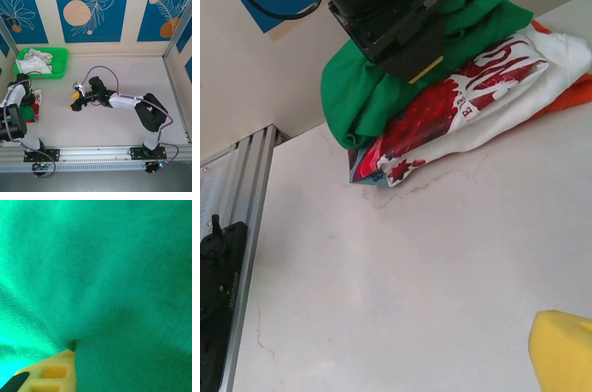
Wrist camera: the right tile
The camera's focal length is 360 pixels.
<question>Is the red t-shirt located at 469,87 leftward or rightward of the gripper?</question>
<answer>Right, as far as I can tell.</answer>
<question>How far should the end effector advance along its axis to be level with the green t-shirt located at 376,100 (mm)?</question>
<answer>About 247 millimeters along the axis.</answer>
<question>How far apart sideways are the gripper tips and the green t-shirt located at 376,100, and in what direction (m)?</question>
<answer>Should be 0.013 meters to the right.</answer>
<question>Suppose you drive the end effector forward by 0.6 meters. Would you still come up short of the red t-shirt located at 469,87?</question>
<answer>nope</answer>
